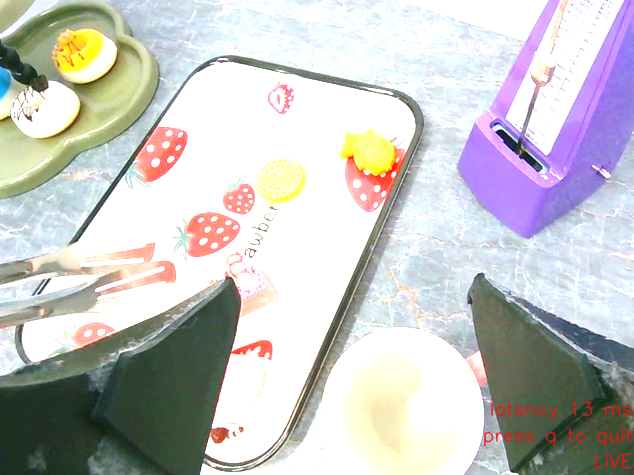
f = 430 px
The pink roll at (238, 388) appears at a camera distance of 29.4 cm.
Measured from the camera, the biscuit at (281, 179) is 39.4 cm away.
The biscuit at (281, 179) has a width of 4.9 cm.
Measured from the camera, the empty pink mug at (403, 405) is 27.7 cm away.
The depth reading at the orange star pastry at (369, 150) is 38.4 cm.
